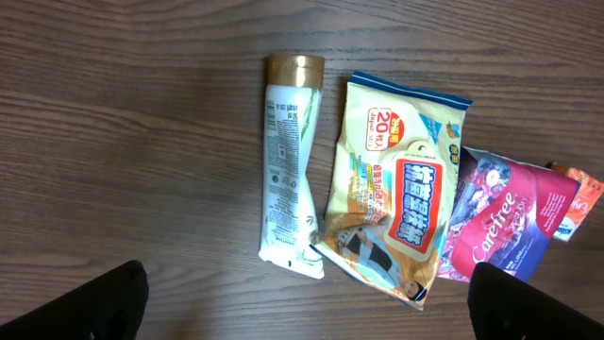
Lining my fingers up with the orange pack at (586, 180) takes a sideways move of 30.2 centimetres right.
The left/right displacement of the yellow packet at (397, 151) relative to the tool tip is 8.6 centimetres right.
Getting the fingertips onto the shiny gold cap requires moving 0.6 centimetres left, 3.7 centimetres up and 18.4 centimetres forward.
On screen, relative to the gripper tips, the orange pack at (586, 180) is higher.
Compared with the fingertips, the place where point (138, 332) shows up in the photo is lower.
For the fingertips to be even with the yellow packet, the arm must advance 18.6 centimetres.
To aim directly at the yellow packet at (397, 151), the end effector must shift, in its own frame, down.
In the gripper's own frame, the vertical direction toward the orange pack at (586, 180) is down.
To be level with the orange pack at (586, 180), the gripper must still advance 21.5 centimetres.
